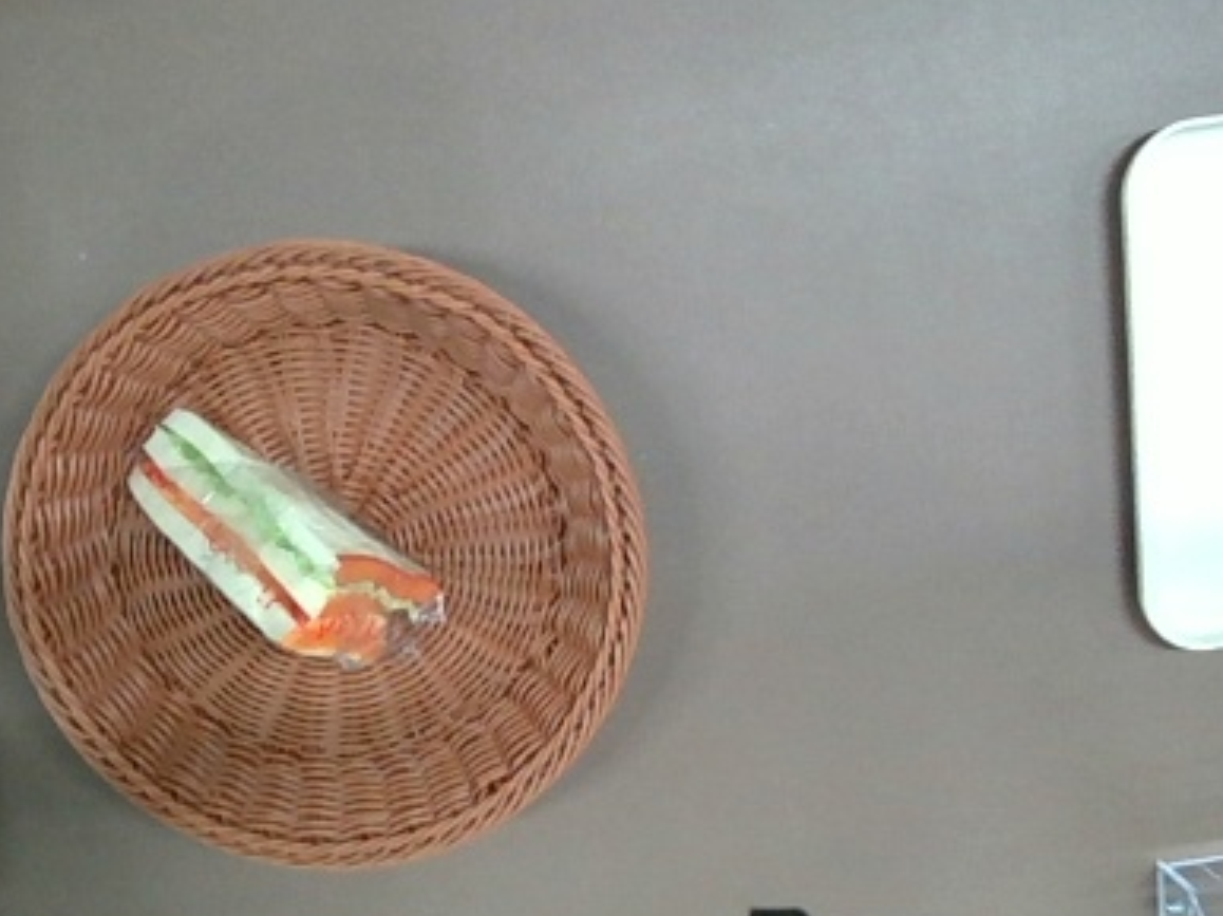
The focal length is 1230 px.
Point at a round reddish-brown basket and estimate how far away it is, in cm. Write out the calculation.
Pixel: (365, 366)
Edges: (4, 553), (644, 553)
Size in pixels = 644 − 4 = 640 px
Actual size ≈ 29.0 cm
Depth = focal length × actual size / size in pixels = 1230 × 29.0 / 640 = 55.7 cm
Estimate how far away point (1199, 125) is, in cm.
58.6
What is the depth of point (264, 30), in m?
0.567
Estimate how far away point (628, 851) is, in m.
0.652
